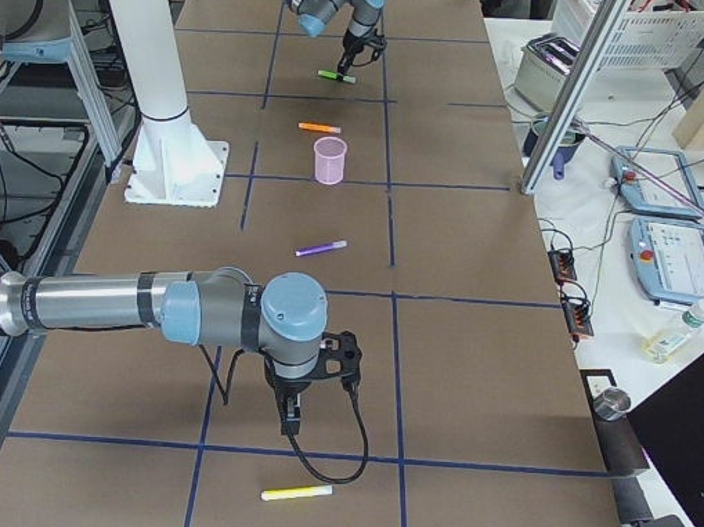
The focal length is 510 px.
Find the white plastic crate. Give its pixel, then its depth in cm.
(664, 24), 184.4 cm
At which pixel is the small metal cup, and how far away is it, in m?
(612, 404), 1.088 m
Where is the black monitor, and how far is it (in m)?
(689, 429), 0.857 m
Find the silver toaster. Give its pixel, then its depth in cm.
(545, 61), 177.0 cm
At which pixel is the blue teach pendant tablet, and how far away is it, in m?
(647, 180), 1.545 m
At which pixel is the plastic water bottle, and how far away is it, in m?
(674, 332), 1.181 m
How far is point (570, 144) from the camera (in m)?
1.63
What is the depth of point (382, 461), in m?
1.01
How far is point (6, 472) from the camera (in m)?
1.00
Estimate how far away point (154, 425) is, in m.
1.05
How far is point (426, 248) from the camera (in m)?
1.33
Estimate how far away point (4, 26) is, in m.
0.57
